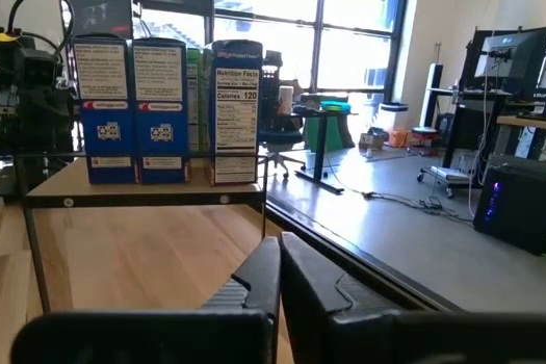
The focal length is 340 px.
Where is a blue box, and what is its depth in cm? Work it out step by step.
Location: (160, 53)
Edges: (158, 38), (164, 183)
Apparent size = sqrt((164 - 158)^2 + (183 - 38)^2) = 145 px
Real size ≈ 11.9 cm
Distance = focal length * real size / apparent size = 340 * 11.9 / 145 = 27.9 cm
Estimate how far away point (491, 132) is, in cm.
288.3
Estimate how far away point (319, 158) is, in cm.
341.1
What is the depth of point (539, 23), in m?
3.351
